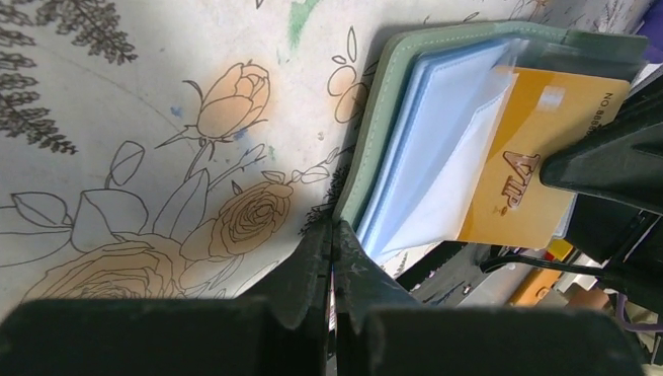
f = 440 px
Question: What's the distance to the point at [658, 58] from the camera position (centimeters)? A rough figure will do. Number only.
Answer: 28

Question: Looking at this photo, what's the depth of the point at [618, 289] (centimeters)? A rough figure will do. Number only.
Answer: 36

Question: distance camera the point at [4, 64]
Give it in centimeters. A rough figure will do. Number only.
Answer: 6

Question: Need depth of the point at [275, 51] from the camera. Give it in centimeters. A rough figure will do. Number only.
Answer: 9

Question: Depth of the point at [39, 272] from the viewer (centimeters)? A rough figure will do. Number only.
Answer: 9

Question: is the point at [51, 98] further away than 16 cm from cam
Reply YES or NO.
Answer: NO

